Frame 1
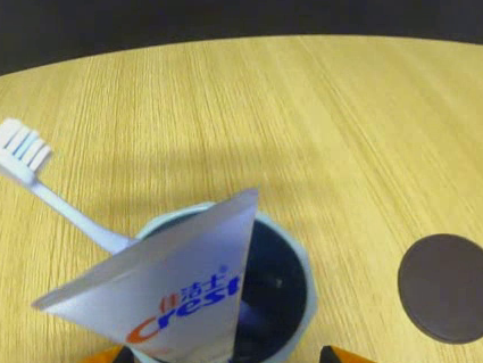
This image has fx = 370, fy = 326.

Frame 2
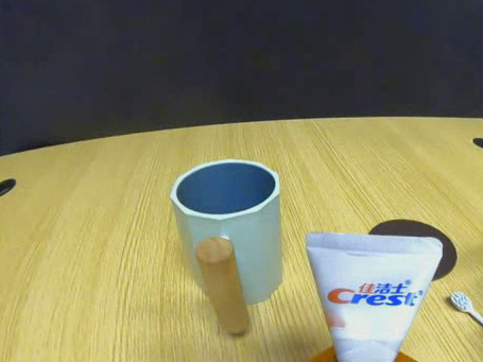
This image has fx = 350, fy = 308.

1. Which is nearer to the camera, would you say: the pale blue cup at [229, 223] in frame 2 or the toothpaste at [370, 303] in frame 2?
The toothpaste.
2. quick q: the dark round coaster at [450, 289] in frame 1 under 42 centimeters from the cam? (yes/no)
Yes.
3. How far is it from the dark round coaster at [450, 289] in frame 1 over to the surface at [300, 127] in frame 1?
20.8 centimeters.
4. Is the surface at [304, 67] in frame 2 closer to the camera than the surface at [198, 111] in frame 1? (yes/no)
No.
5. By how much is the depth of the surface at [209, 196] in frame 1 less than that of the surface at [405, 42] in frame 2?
20.0 centimeters.
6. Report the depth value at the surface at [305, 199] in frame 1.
28.1 centimeters.
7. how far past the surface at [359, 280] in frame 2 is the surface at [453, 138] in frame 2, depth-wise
42.1 centimeters.
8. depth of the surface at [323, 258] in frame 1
24.8 centimeters.
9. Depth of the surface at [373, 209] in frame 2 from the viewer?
36.0 centimeters.
